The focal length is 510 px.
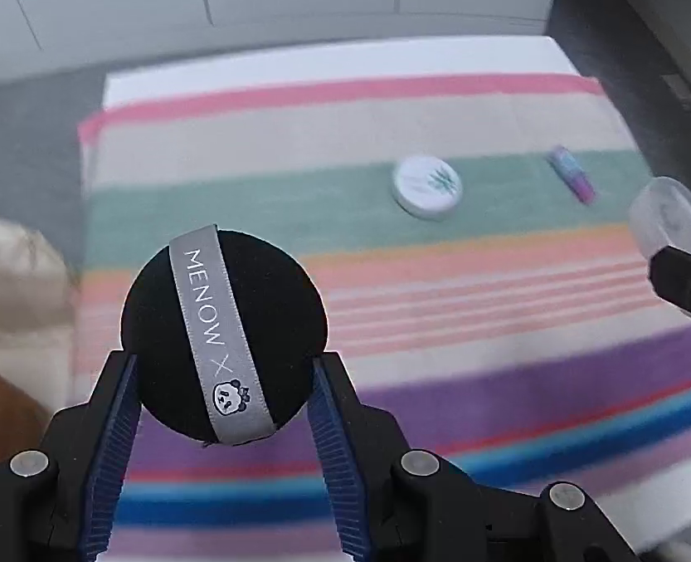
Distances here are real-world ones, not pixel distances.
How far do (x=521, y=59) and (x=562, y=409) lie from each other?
1.267ft

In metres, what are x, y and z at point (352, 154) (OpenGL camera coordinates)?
(0.009, 0.111, -0.445)

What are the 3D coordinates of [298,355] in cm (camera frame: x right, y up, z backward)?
(-1.1, -1.8, -12.0)

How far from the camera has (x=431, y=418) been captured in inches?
13.55

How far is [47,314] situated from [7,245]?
0.071m

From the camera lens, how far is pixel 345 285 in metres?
0.386

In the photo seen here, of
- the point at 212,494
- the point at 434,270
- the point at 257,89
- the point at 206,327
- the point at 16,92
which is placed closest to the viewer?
the point at 206,327

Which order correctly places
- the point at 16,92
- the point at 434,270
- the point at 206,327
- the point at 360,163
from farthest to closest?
the point at 16,92 > the point at 360,163 > the point at 434,270 > the point at 206,327

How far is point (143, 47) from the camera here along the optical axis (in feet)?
3.709

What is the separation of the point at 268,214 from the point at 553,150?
0.901 ft

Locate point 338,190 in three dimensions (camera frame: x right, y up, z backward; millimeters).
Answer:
(-5, 75, -426)

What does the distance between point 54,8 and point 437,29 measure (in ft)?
3.216

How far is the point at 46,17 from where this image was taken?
0.982m

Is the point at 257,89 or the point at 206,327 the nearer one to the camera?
the point at 206,327

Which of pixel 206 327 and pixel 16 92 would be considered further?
pixel 16 92

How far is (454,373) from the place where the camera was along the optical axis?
14.15 inches

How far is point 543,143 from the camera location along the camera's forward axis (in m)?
0.468

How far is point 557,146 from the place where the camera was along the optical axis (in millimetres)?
468

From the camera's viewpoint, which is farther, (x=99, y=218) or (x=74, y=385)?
(x=99, y=218)

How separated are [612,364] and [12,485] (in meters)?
0.407

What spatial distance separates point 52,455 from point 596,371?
386 mm

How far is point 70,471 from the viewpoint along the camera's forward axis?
7.1 centimetres

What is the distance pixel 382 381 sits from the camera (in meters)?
0.354
